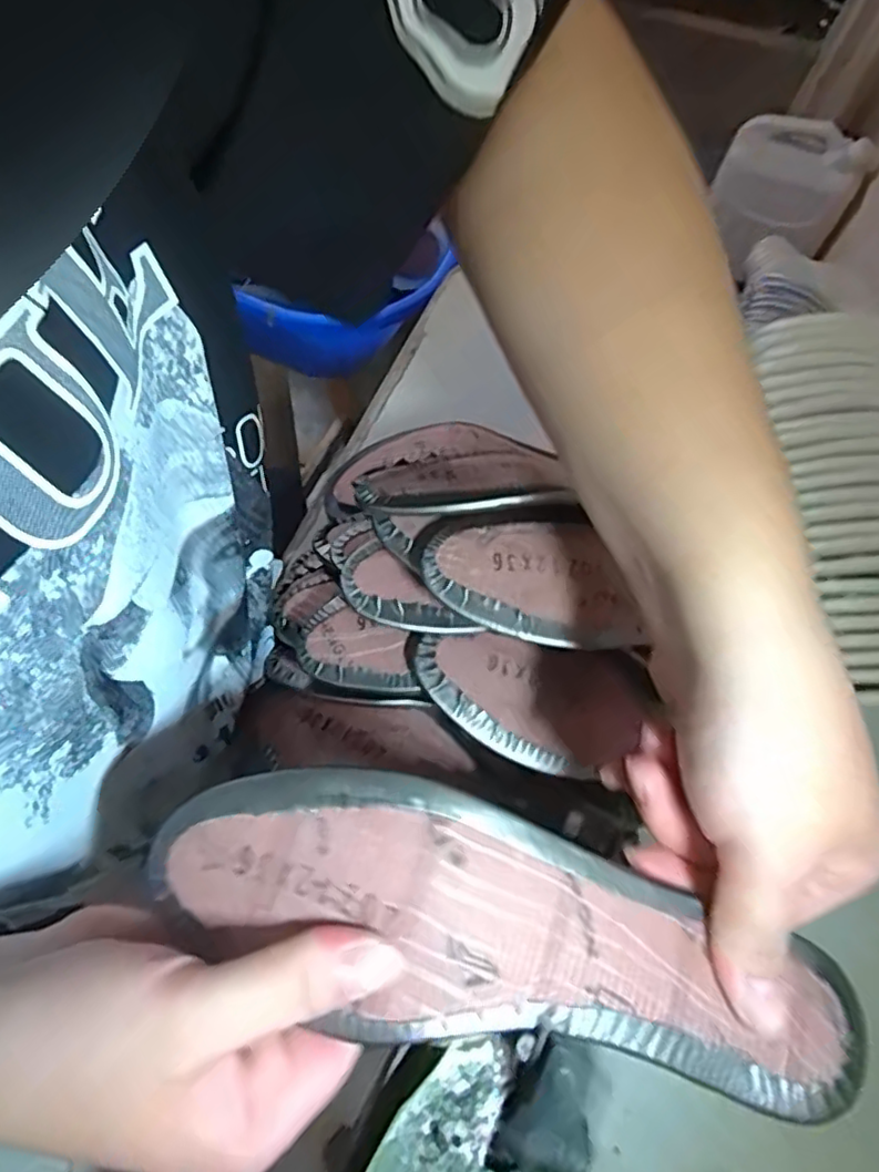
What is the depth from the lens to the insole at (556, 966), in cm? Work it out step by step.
Edge pixels: (148, 872), (856, 998)
Actual size parallel to the image plane ≈ 22.2 cm
Size in the image = √((856 - 148)² + (998 - 872)²) = 719 px
Focal length ≈ 680 px
Distance from the camera = focal length × actual size / size in the image = 680 × 22.2 / 719 = 21.0 cm
